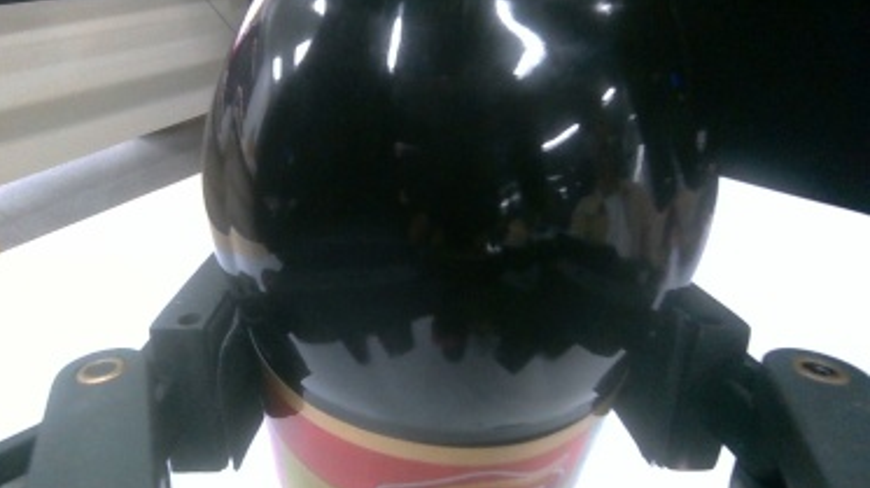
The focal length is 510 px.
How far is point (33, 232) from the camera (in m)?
1.293
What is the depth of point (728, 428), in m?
0.070
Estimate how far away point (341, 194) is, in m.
0.056
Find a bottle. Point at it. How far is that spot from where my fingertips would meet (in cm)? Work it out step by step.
Where the fingertips would meet: pixel (418, 269), depth ≈ 11.4 cm
Bottle: pixel (460, 171), depth ≈ 5.2 cm
Forward = object depth − fingertip depth = 5.2 − 11.4 = -6.2 cm
Right of the fingertips ≈ -0.1 cm
Down from the fingertips ≈ -1.4 cm
Straight-line distance = √(forward² + right² + down²) = √((-6.2)² + (-0.1)² + (-1.4)²) = 6.4 cm
